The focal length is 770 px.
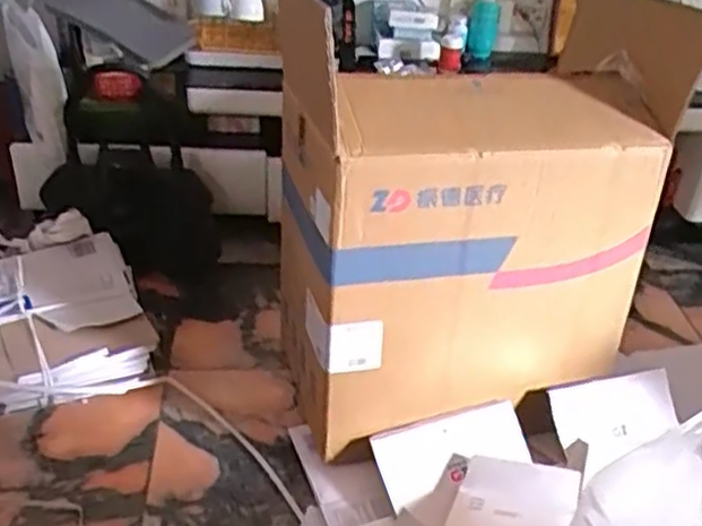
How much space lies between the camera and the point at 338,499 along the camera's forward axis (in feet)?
4.074

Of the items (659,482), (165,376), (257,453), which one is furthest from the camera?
(165,376)

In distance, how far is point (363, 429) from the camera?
127.7 cm

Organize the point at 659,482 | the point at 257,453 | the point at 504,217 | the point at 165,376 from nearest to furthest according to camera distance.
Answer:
the point at 659,482 → the point at 504,217 → the point at 257,453 → the point at 165,376

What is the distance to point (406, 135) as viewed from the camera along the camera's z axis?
1.150 meters

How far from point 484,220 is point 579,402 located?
0.408m

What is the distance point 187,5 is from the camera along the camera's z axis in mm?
1872

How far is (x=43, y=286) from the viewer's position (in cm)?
144.6

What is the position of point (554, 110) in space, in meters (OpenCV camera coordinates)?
(0.314, -0.235, 1.183)

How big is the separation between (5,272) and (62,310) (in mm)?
154

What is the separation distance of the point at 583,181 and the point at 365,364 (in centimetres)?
43.8

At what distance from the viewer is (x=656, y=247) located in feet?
6.307

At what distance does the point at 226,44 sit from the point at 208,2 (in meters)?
0.100

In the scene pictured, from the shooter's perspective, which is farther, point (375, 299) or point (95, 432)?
point (95, 432)

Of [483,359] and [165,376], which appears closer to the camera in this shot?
[483,359]

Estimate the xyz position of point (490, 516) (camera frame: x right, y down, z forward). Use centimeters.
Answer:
(21.0, 38.3, 114.9)

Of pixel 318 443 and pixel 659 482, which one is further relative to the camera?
pixel 318 443

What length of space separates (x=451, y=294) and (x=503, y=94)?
1.026 ft

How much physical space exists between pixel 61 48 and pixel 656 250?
1.469 meters

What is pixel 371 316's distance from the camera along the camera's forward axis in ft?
3.828

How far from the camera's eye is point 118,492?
4.005 feet

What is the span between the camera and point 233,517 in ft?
3.976

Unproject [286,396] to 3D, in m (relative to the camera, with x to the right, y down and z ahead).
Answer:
(-0.119, 0.247, 1.421)
